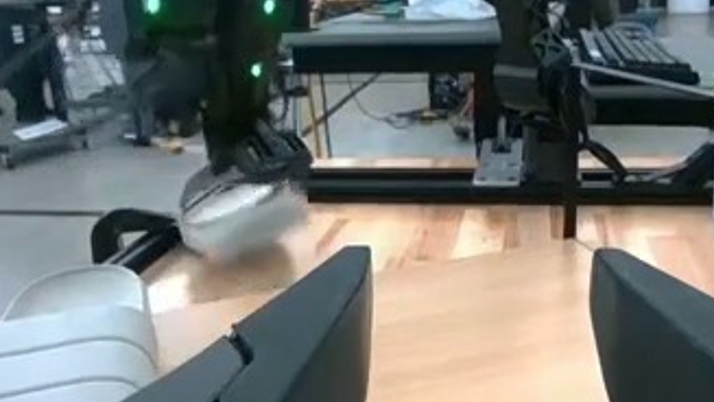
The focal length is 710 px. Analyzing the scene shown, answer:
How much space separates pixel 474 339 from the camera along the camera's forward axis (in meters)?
0.384

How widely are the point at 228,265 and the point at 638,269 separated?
20.89 inches

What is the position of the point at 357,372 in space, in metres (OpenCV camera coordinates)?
(0.000, 0.022, 0.092)

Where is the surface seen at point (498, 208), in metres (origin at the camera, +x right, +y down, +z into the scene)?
(0.139, 0.007, 0.682)

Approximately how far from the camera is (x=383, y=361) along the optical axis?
0.373 meters

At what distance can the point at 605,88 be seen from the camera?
2.198 ft

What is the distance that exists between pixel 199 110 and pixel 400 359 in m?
0.249

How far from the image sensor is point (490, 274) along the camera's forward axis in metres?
0.452

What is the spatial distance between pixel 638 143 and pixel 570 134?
0.351ft

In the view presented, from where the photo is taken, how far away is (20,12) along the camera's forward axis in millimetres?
3685

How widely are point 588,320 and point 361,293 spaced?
0.331m

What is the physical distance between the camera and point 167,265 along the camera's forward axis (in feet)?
2.005

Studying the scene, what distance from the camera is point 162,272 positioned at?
60.3 cm

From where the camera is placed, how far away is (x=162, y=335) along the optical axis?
0.428 metres

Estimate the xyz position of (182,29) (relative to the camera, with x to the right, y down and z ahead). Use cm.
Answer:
(-11.9, -11.9, 49.2)

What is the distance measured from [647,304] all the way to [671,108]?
2.149 feet

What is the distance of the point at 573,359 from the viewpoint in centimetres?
35.8
